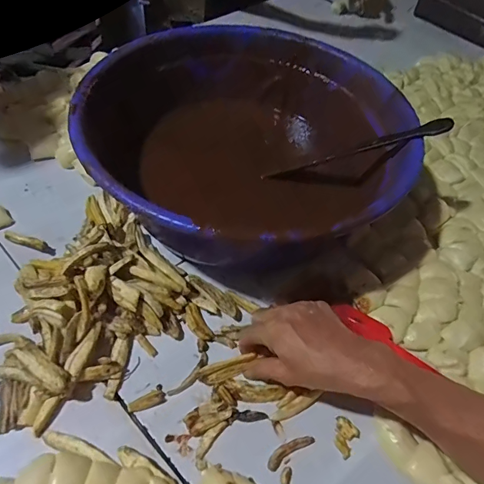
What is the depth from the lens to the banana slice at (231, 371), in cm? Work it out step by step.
Edges: (196, 378), (257, 356)
Real size parallel to the image plane: about 6.9 cm
Size in pixels = sqrt((257 - 196)^2 + (378 - 356)^2) = 65 px
Focal length: about 400 px
Depth = focal length * real size / size in pixels = 400 * 6.9 / 65 = 42.5 cm
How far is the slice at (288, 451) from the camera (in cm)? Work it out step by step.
Edges: (267, 468), (311, 436)
Real size parallel to the image plane: about 5.3 cm
Size in pixels = sqrt((311 - 267)^2 + (468 - 436)^2) = 54 px
Depth = focal length * real size / size in pixels = 400 * 5.3 / 54 = 39.3 cm
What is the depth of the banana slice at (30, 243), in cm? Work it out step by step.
Edges: (4, 233), (55, 250)
Real size parallel to the image plane: about 7.0 cm
Size in pixels = sqrt((55 - 4)^2 + (250 - 233)^2) = 54 px
Depth = focal length * real size / size in pixels = 400 * 7.0 / 54 = 51.9 cm
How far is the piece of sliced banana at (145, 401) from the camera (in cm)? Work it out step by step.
Edges: (129, 411), (164, 393)
Real size parallel to the image plane: about 4.0 cm
Size in pixels = sqrt((164 - 129)^2 + (411 - 393)^2) = 39 px
Depth = focal length * real size / size in pixels = 400 * 4.0 / 39 = 41.0 cm
